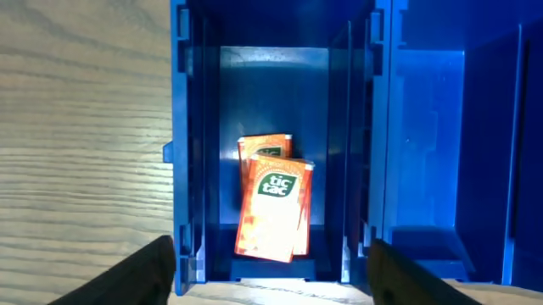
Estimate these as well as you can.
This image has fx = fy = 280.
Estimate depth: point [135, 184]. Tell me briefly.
21.2 cm, roughly.
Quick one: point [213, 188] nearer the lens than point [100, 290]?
no
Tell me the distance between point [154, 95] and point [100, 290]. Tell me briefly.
Around 17.0 cm.
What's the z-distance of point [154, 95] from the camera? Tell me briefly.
Somewhere near 20.9 cm.
